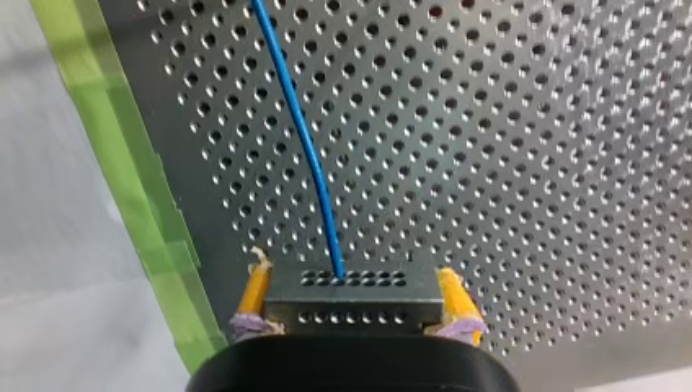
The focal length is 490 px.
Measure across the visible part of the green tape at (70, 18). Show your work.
Physical size ~ 3.9 cm
Edge pixels: (110, 187), (160, 166)
Size in pixels = sqrt((160 - 110)**2 + (187 - 166)**2) = 54 px
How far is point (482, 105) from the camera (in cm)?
31.8
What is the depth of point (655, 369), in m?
0.418
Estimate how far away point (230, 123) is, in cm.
31.9
